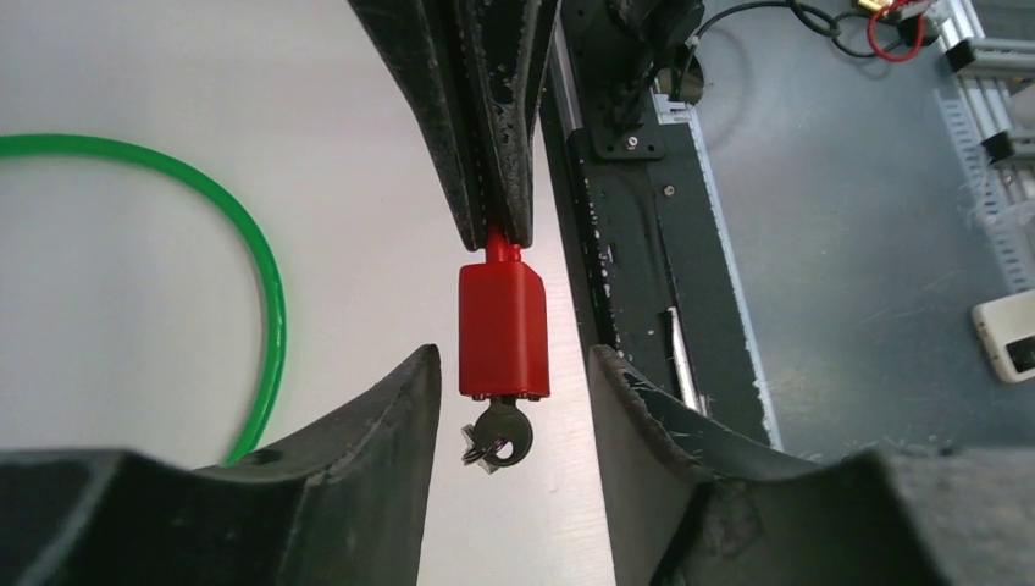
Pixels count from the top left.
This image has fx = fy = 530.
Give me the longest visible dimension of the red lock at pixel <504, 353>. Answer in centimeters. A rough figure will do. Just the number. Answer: 4
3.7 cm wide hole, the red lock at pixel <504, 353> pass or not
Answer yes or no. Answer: Yes.
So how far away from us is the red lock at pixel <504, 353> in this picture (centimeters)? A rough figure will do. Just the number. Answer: 12
